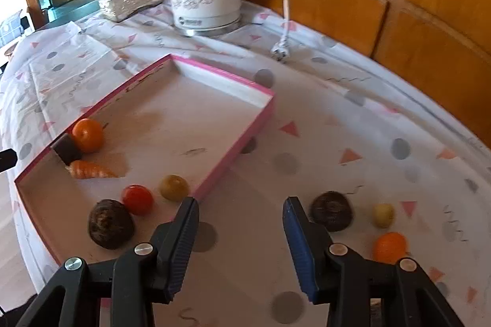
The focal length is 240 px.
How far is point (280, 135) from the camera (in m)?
0.30
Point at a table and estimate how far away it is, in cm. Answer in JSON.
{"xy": [364, 139], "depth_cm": 29.9}
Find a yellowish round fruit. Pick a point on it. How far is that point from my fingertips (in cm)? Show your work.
Where the fingertips would meet: pixel (242, 204), depth: about 12.9 cm
Yellowish round fruit: pixel (174, 187), depth: about 21.5 cm
Forward = object depth - fingertip depth = 21.5 - 12.9 = 8.6 cm
Right of the fingertips: about -6.1 cm
Down from the fingertips: about 0.9 cm
Distance = sqrt(forward^2 + right^2 + down^2) = sqrt(8.6^2 + (-6.1)^2 + 0.9^2) = 10.6 cm
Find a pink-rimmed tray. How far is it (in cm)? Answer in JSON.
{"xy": [238, 147], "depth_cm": 25.7}
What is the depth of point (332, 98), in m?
0.32
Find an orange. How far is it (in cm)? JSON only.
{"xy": [87, 134], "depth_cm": 24.2}
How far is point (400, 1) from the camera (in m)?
0.29
